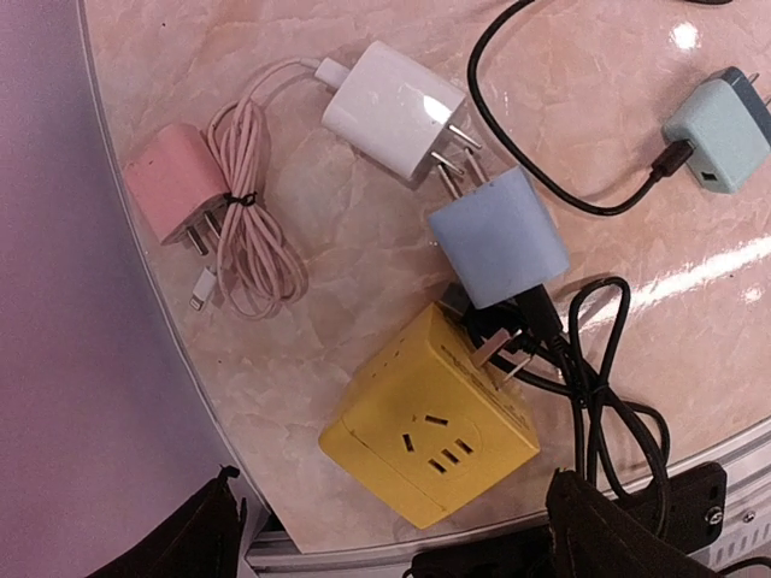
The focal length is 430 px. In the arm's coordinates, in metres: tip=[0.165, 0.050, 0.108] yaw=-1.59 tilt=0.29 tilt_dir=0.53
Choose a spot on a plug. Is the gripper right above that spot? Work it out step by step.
Plug: pixel (392, 107)
Where the gripper would land: (412, 412)
Gap right in the picture: about -0.009 m
Gap up in the picture: about 0.104 m
Picture right, in the arm's axes = (cos(yaw), sin(yaw)) = (cos(-1.59), sin(-1.59)) = (-0.019, -1.000)
Picture up, in the arm's axes = (-sin(yaw), cos(yaw)) = (1.000, -0.019)
Move = gap right * picture right + gap up * picture up = -0.009 * (-0.019, -1.000) + 0.104 * (1.000, -0.019) = (0.104, 0.007) m
New position = tip + move = (0.165, 0.050) + (0.104, 0.007) = (0.269, 0.057) m
Length of the move = sqrt(0.104^2 + 0.007^2) = 0.104 m
Lined up (within 0.02 m)? 0.104 >= 0.02, so no
